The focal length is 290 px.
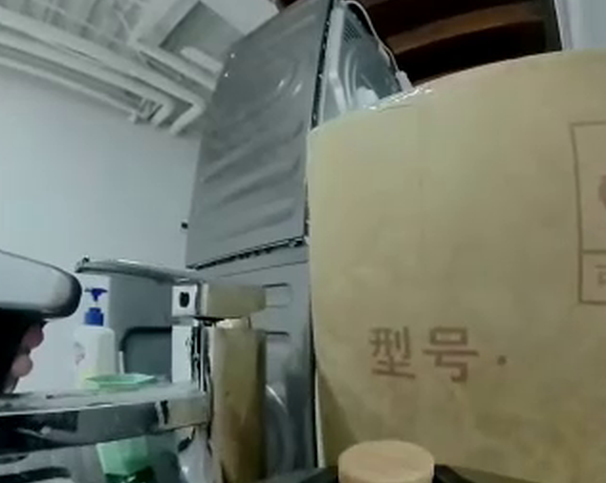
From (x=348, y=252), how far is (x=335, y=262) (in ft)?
0.034

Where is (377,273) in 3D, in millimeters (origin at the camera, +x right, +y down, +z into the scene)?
(34, 15, 133)

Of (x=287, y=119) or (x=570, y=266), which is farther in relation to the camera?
(x=287, y=119)

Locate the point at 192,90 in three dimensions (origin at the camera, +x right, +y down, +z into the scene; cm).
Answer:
(-79.8, -105.3, 207.1)

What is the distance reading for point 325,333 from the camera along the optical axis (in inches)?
6.04

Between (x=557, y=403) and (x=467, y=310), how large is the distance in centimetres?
5.1

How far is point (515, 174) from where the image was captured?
0.297ft

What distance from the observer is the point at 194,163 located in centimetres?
254.1

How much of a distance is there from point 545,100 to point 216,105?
1023 mm

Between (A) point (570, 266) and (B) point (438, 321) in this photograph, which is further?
(B) point (438, 321)

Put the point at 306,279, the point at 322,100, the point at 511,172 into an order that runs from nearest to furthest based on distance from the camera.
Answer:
the point at 511,172 < the point at 306,279 < the point at 322,100

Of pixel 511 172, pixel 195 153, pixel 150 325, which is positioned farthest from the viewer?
pixel 195 153

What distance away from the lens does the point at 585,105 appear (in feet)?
0.238

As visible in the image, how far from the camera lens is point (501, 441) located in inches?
2.96

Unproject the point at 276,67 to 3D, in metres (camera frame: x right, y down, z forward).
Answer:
(-0.092, -0.472, 0.800)

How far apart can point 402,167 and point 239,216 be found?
62.3cm

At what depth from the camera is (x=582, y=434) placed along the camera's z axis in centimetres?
5.4

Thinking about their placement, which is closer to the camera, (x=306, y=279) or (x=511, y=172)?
(x=511, y=172)

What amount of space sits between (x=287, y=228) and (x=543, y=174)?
21.14 inches

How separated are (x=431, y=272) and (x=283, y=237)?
1.656 feet

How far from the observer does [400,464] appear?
70mm

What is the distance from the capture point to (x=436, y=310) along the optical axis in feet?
0.352

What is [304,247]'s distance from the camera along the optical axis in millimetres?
566
